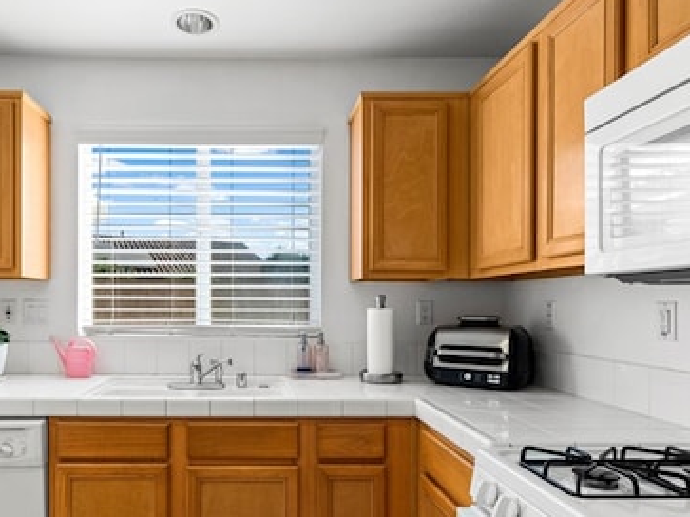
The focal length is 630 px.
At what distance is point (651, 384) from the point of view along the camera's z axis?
201cm

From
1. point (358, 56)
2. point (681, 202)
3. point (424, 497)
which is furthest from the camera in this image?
point (358, 56)

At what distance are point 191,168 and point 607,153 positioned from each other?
6.65 ft

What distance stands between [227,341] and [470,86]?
168 centimetres

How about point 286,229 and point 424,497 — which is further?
point 286,229

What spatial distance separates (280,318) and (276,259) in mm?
289

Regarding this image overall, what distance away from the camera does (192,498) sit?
7.04 ft

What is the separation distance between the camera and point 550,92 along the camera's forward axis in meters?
2.04

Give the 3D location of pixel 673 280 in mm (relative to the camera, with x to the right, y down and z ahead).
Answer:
(741, 57, 1566)

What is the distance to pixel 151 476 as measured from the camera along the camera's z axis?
2133mm

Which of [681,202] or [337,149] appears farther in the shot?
[337,149]

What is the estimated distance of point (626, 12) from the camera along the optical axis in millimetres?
1729

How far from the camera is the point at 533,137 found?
7.06 feet

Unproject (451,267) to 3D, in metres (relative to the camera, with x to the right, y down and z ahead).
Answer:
(0.43, 0.04, 2.71)

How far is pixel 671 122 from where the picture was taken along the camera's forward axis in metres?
1.27

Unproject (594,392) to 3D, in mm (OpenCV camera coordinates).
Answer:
(850, 473, 2302)

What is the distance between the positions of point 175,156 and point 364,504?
5.97ft

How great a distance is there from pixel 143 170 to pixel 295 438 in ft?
5.06

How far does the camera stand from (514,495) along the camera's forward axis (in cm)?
132

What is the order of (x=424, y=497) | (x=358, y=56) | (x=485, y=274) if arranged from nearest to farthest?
(x=424, y=497) < (x=485, y=274) < (x=358, y=56)

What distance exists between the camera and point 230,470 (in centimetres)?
217

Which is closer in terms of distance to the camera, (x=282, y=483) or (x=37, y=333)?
(x=282, y=483)

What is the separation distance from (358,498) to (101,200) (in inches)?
71.9
